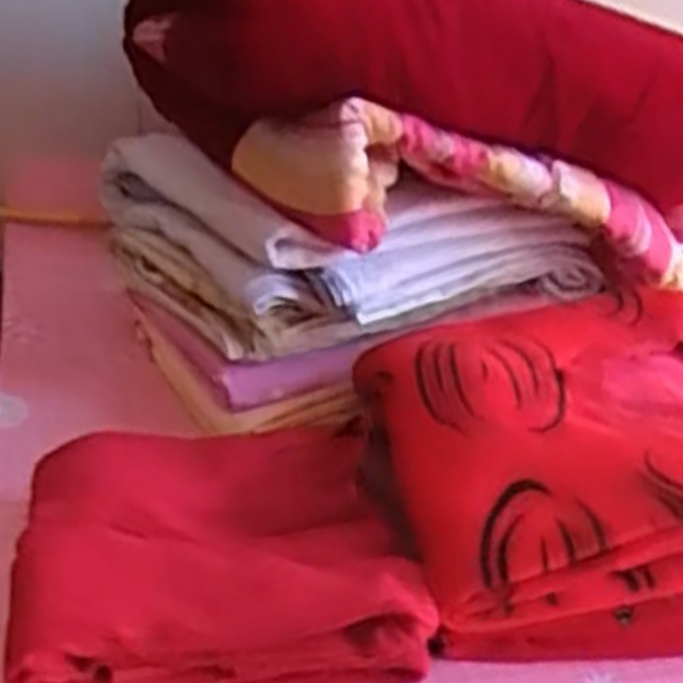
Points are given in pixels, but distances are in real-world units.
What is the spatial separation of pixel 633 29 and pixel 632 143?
3.18 inches

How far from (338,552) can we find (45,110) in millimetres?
580

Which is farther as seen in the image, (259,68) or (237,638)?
(259,68)

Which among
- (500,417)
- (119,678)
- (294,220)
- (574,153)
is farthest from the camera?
(574,153)

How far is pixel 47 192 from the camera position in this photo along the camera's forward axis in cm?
110.0

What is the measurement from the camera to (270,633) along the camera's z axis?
1.920 ft

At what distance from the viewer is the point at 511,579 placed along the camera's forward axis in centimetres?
59.3

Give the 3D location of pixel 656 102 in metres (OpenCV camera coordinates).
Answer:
(0.216, -0.164, 0.832)

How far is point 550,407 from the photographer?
683 mm

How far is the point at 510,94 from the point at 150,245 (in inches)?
11.27

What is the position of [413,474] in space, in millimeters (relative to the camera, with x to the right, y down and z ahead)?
(39, 72, 656)

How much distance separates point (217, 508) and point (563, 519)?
199 mm

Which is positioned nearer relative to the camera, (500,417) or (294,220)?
(500,417)

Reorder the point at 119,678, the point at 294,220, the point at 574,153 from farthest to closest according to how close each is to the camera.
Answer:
the point at 574,153 → the point at 294,220 → the point at 119,678

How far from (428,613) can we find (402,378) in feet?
0.609

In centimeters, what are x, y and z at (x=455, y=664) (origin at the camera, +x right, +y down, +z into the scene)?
(5.8, 16.4, 62.1)

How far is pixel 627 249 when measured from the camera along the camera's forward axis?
0.830 meters

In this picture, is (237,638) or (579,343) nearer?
(237,638)

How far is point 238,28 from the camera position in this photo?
2.641 ft

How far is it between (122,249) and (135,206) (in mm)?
35

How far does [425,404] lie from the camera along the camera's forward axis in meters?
0.698

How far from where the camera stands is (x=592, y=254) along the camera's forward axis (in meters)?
0.921

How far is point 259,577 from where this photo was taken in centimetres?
62.7
